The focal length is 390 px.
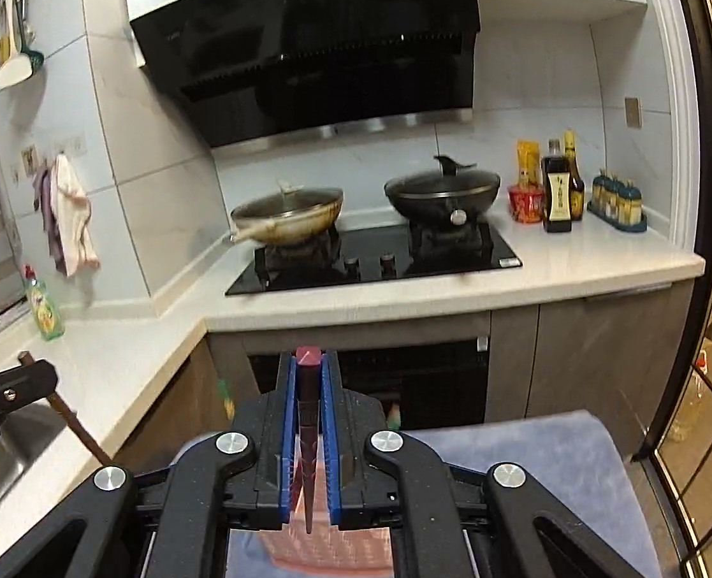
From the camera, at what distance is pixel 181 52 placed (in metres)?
0.842

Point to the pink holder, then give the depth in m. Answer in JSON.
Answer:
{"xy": [327, 548], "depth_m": 0.345}

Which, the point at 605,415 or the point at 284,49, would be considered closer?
the point at 284,49

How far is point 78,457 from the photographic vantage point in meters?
0.480

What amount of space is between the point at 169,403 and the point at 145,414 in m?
0.089

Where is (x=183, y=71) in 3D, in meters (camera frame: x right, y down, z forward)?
(-0.456, -0.595, 0.882)

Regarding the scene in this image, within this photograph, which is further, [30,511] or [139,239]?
[139,239]

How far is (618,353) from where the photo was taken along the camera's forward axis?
34.72 inches

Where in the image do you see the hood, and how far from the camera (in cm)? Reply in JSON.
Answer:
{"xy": [320, 44], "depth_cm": 85.8}

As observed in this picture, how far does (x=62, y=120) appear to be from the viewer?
0.719 m

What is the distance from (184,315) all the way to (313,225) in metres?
0.407

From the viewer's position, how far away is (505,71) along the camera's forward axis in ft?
3.703

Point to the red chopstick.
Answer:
[308,452]

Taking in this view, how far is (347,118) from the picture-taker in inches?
46.14

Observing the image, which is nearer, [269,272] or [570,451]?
[570,451]

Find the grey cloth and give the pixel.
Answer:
(531, 465)

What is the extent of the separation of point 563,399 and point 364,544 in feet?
2.761

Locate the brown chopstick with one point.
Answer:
(78, 427)

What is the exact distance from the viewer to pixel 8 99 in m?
0.688

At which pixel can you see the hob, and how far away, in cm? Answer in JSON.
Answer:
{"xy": [371, 261], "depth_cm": 107.3}

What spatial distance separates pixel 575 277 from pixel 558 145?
1.360 ft

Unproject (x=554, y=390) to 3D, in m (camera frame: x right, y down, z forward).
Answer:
(0.539, 0.275, 0.943)

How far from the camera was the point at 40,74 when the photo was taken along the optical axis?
662 mm
